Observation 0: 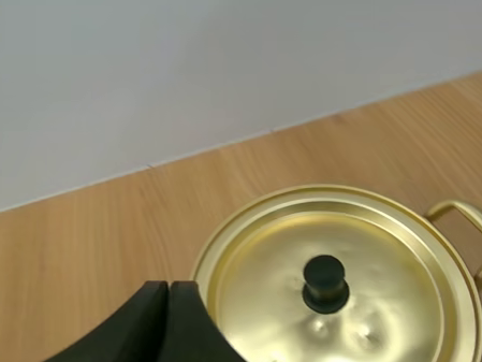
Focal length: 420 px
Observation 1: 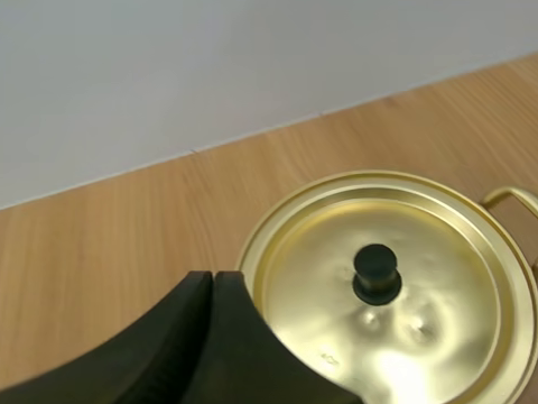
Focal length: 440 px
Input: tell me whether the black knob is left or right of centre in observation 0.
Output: right
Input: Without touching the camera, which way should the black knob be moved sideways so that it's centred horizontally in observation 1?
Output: left
